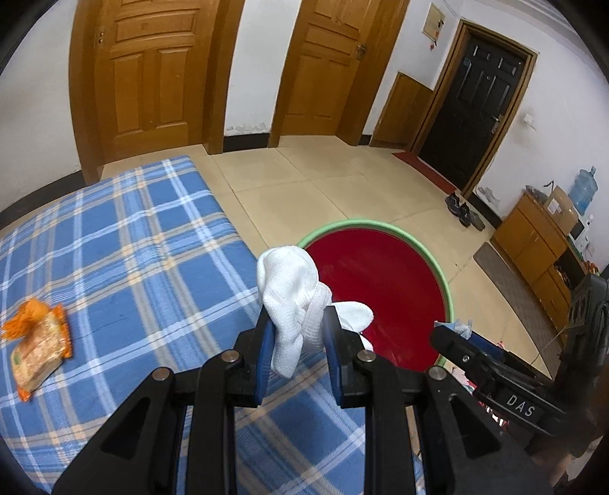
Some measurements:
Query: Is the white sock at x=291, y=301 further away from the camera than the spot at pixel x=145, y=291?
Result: No
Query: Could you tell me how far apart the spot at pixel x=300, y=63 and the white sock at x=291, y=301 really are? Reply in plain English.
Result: About 193.0 cm.
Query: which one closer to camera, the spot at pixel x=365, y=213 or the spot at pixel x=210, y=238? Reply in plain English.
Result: The spot at pixel x=210, y=238 is closer to the camera.
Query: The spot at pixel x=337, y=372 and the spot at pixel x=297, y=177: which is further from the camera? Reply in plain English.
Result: I'd go with the spot at pixel x=297, y=177.
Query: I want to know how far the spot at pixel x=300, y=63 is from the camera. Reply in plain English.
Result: Depth: 136.5 cm.
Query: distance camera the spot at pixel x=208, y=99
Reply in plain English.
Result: The spot at pixel x=208, y=99 sits about 119.3 cm away.
